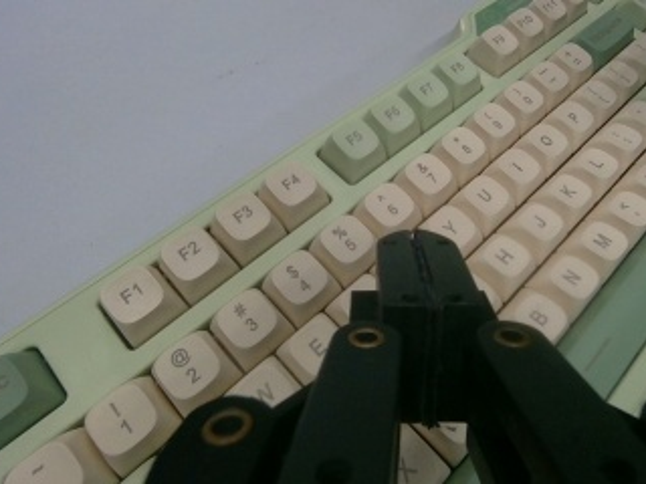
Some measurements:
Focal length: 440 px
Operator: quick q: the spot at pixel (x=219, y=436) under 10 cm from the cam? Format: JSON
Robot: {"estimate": true}
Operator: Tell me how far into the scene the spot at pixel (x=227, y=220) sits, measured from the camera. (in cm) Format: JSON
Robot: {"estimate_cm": 13.7}
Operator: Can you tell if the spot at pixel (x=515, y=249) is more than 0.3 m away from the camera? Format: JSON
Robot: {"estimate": false}
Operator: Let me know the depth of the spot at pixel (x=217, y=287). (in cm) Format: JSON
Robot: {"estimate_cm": 13.7}
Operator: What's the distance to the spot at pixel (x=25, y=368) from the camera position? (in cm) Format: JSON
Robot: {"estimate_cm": 12.0}
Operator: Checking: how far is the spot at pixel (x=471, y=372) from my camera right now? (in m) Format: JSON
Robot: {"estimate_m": 0.070}
